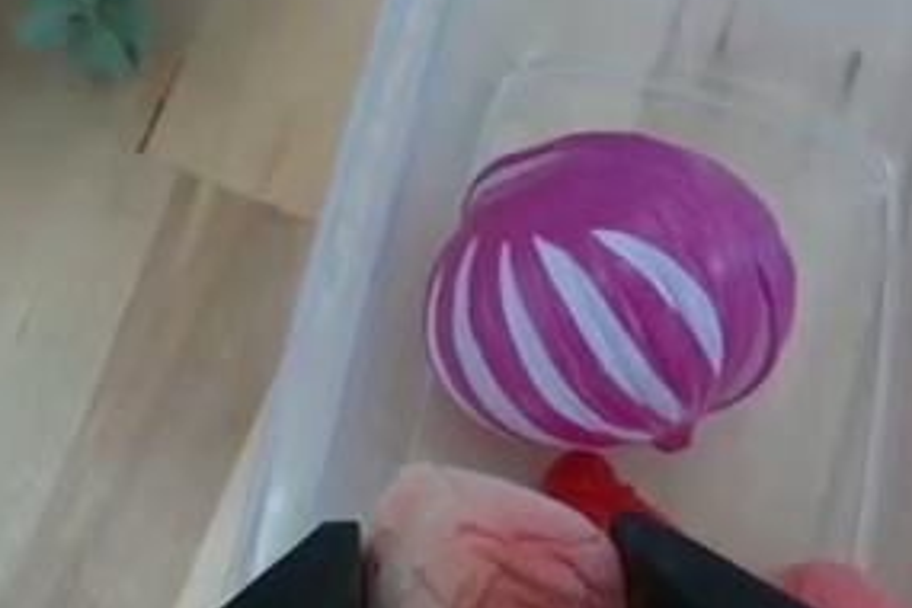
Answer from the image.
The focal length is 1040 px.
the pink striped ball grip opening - 0.051 m
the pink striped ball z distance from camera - 0.134 m
